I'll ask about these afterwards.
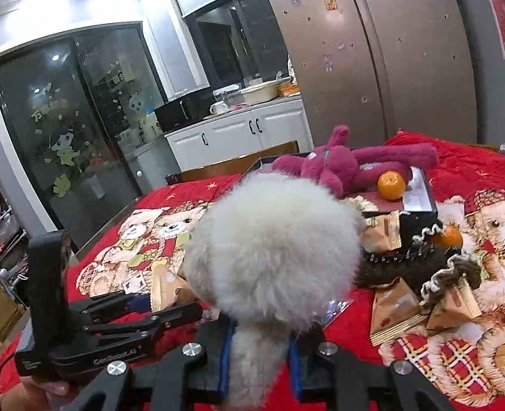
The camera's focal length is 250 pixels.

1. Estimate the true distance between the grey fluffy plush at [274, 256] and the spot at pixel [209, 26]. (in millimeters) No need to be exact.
2532
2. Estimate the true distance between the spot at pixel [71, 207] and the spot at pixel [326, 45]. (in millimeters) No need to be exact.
1848
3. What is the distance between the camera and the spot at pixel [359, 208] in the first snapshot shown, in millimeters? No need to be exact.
304
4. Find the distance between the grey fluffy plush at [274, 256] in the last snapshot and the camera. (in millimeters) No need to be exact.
83
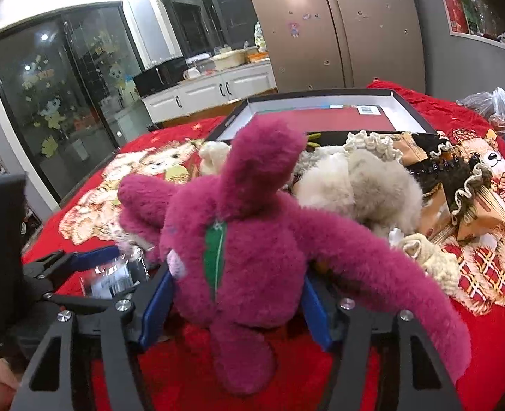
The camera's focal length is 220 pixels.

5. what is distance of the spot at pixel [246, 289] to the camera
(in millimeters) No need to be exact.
89
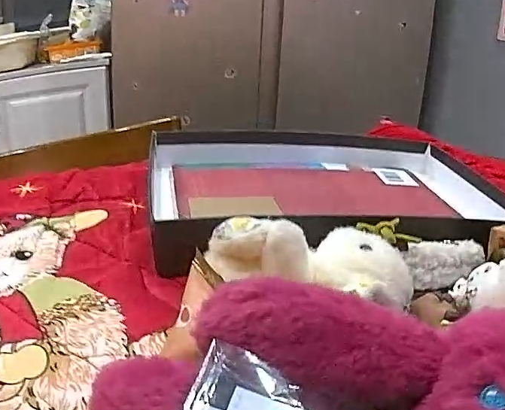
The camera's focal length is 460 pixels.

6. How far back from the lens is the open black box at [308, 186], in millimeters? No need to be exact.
427
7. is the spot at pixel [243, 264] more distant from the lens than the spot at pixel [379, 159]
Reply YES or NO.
NO.
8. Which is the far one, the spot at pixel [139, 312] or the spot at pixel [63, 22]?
spot at pixel [63, 22]
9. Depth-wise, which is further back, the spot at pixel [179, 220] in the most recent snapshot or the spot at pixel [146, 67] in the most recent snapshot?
spot at pixel [146, 67] in the most recent snapshot
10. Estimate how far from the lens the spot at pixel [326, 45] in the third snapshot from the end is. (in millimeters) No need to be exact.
953
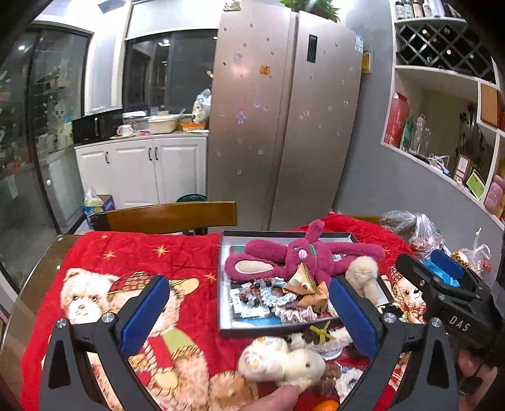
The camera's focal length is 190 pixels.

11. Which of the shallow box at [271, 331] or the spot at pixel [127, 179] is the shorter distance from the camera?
shallow box at [271, 331]
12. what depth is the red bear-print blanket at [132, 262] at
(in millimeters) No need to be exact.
333
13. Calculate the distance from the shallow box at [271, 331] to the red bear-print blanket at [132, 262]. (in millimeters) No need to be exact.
290
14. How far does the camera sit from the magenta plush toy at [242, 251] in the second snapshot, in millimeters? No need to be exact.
90
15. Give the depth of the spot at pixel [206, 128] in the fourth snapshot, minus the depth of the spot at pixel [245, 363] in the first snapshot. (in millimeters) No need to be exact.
1386
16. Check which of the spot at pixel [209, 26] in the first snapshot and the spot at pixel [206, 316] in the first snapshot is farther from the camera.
spot at pixel [209, 26] in the first snapshot
